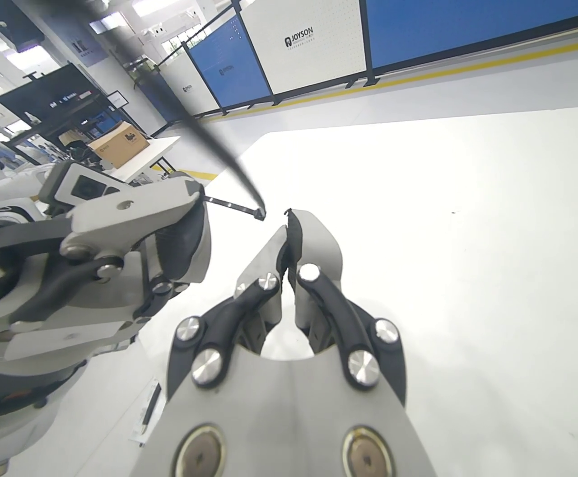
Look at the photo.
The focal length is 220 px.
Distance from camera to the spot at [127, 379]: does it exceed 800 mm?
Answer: yes
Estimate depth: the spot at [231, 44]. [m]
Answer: 2.51
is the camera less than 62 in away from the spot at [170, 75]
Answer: no
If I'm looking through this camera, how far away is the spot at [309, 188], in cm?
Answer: 39
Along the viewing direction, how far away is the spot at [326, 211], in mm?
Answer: 335
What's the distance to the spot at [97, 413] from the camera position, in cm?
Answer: 100
